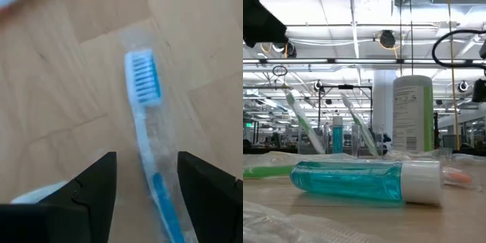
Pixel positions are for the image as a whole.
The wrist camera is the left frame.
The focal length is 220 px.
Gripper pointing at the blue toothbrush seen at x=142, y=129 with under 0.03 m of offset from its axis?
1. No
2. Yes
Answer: 2. Yes
